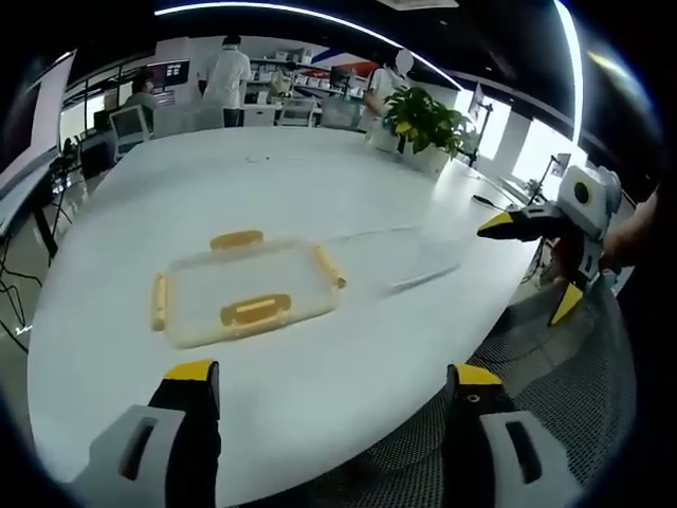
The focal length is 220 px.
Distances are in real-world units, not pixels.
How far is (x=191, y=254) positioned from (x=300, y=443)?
0.766ft

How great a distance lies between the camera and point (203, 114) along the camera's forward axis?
102.9cm

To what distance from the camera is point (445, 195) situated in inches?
23.73

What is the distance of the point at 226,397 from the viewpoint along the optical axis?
0.438 ft

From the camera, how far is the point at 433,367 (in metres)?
0.189

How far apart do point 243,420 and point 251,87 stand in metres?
4.832

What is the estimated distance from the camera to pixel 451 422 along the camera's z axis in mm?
62

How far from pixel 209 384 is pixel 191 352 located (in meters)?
0.107

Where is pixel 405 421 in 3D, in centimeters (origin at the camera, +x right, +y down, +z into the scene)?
(5.7, 13.3, 14.5)

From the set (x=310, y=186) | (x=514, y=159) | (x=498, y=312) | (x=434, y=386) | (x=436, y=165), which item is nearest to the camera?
(x=434, y=386)

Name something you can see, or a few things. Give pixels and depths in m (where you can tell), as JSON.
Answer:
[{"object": "white table", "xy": [317, 180], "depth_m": 0.464}, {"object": "clear plastic container", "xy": [245, 288]}, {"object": "potted plant", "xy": [423, 116], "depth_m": 0.648}]

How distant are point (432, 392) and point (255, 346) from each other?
6.47 inches

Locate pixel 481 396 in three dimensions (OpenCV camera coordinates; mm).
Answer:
(60, 56, 66)

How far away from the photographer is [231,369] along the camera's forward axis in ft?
0.497

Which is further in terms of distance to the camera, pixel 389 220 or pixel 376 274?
pixel 389 220

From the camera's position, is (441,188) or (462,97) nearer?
(441,188)

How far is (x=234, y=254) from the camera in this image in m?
0.247

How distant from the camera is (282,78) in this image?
10.582 feet
